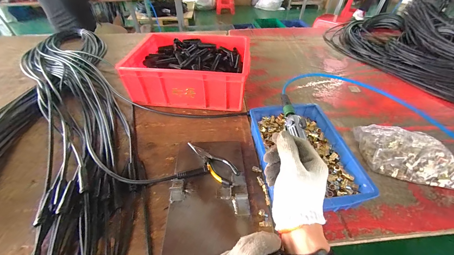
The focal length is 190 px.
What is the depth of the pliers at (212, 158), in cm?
48.9
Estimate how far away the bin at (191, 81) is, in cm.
72.5
